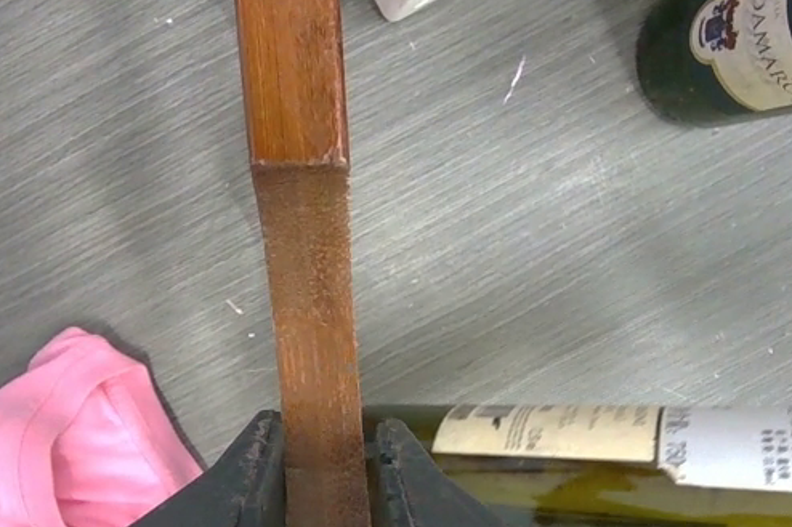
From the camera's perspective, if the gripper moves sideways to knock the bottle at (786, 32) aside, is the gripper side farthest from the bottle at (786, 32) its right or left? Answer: Left.
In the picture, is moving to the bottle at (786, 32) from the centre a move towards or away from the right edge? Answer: Towards.
